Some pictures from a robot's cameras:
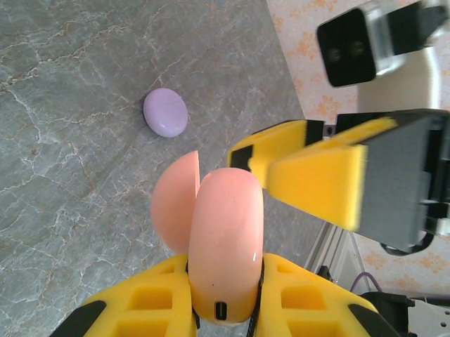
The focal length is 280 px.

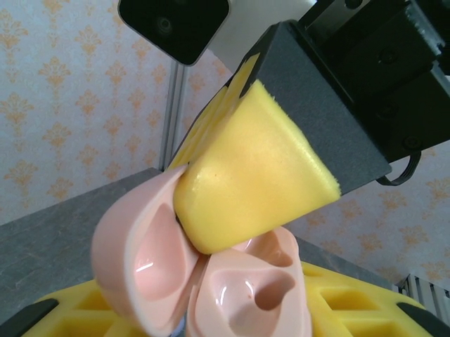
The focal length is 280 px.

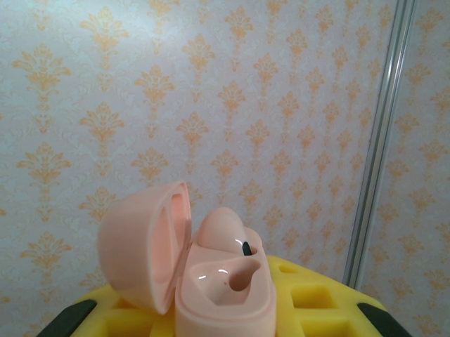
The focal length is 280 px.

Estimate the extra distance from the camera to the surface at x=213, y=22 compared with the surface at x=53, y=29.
11.0 centimetres farther.
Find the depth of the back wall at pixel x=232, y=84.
The camera is 49.2 centimetres from the back wall at pixel x=232, y=84.
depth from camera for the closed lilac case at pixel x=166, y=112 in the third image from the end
26.7 centimetres.
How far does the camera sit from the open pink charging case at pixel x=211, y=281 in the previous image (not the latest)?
The camera is 5.4 centimetres from the open pink charging case at pixel x=211, y=281 in the previous image (not the latest).
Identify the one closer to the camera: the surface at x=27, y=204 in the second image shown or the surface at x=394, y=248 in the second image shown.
The surface at x=27, y=204 in the second image shown is closest.
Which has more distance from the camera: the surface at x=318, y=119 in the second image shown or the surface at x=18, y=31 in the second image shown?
Farther: the surface at x=18, y=31 in the second image shown
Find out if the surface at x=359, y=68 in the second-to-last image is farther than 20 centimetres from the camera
no
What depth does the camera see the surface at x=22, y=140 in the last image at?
I'd say 34.5 centimetres.
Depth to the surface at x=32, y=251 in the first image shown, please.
Roughly 18.4 centimetres from the viewpoint.
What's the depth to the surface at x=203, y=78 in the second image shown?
That's 77.0 centimetres.
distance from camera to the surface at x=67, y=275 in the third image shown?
40.6 centimetres or so.
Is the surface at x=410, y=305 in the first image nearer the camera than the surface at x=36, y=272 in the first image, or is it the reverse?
The surface at x=36, y=272 in the first image, it seems.
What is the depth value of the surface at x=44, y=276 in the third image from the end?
Close to 18.6 centimetres.
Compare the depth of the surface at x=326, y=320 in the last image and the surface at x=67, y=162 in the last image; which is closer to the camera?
The surface at x=326, y=320 in the last image is closest.
